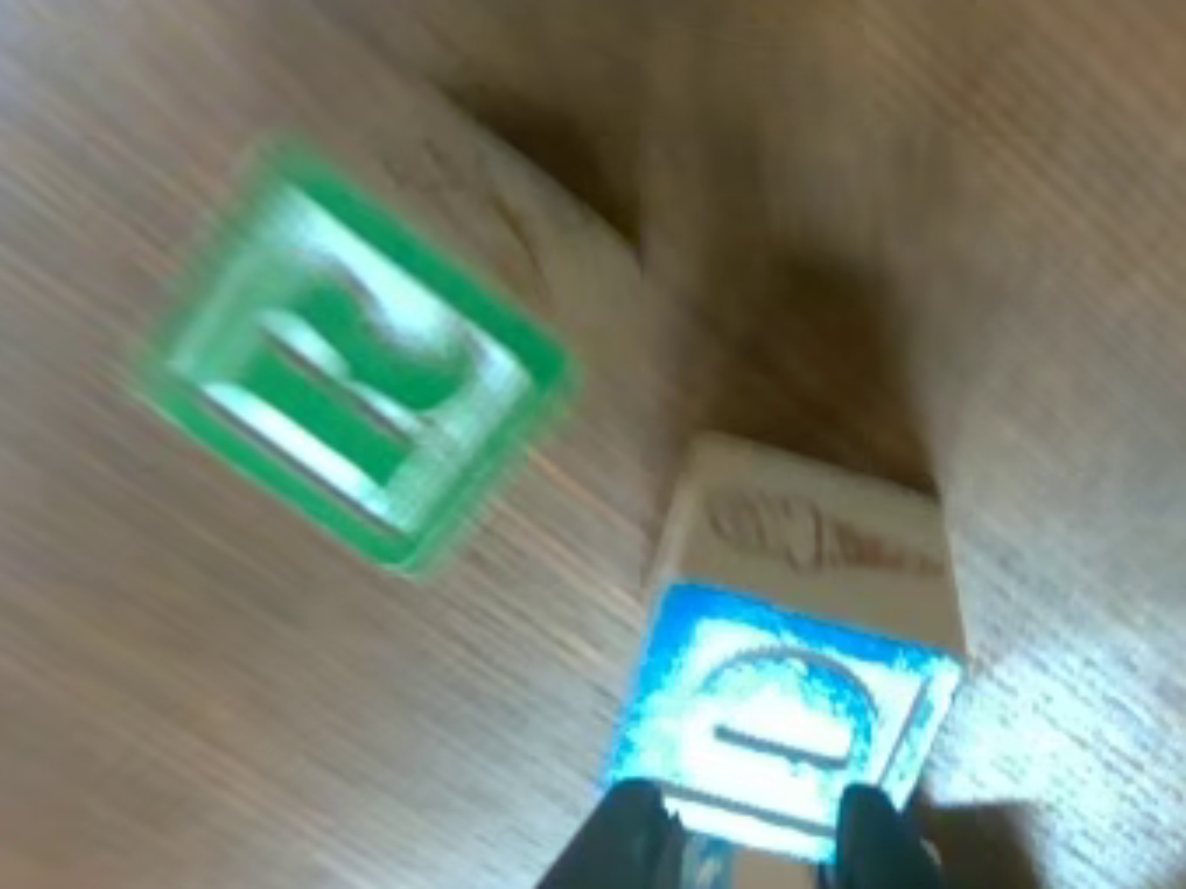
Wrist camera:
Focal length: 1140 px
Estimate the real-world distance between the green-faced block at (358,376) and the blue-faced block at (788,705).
It's about 50 millimetres.
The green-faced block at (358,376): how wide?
My estimate is 31 millimetres.
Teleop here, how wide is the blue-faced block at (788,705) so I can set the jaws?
About 29 millimetres, judging by the image.
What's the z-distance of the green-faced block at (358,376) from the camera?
Close to 98 millimetres.
